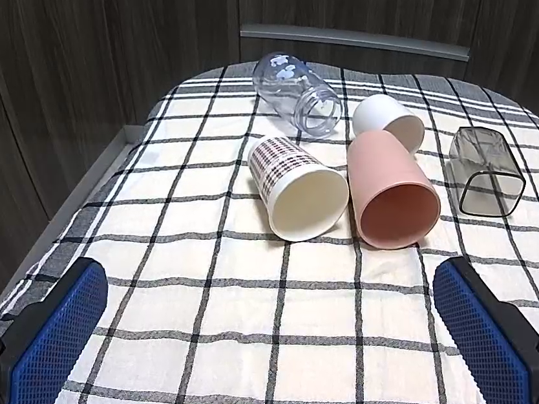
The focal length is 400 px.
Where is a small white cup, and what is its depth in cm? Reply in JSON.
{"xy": [388, 117], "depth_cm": 40.8}
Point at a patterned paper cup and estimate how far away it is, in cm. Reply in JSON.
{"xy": [295, 185], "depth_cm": 31.9}
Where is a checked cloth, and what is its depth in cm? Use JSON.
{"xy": [275, 330], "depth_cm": 27.4}
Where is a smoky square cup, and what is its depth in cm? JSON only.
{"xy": [485, 172], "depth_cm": 34.2}
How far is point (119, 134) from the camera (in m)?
1.202
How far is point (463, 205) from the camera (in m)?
0.382
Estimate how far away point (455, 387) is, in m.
0.225
